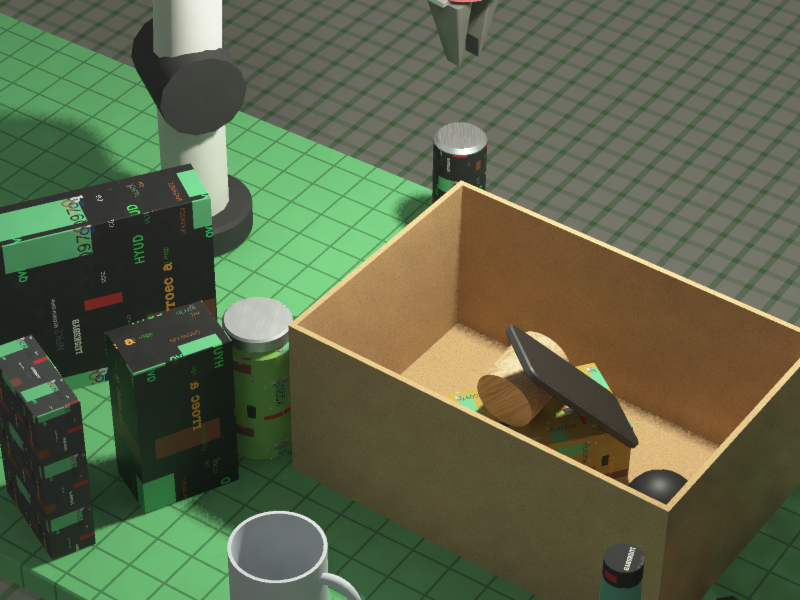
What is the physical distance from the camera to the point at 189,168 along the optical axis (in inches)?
83.29

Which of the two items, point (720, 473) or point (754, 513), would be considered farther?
point (754, 513)

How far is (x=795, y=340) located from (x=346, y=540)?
1.402 feet

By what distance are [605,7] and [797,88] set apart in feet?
1.271

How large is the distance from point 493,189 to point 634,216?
22.4cm

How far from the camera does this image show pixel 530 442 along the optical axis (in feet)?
6.099

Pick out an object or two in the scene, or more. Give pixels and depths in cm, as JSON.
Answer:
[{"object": "phone", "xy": [571, 386], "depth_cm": 196.5}, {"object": "box", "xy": [173, 405], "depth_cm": 197.0}]

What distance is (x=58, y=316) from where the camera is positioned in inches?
82.56

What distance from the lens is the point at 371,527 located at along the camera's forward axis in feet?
6.631

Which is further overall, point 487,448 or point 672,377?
point 672,377

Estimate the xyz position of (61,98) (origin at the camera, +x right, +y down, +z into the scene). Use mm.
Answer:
(-374, -222, 2528)

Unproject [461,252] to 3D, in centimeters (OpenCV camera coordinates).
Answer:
(5.8, -4.5, 217.7)

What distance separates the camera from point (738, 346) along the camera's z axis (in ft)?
6.631

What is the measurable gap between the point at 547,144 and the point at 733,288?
1.451ft

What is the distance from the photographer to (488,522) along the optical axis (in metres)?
1.946

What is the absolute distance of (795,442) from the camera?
6.590ft

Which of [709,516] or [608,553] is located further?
[709,516]

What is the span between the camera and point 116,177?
7.927 ft
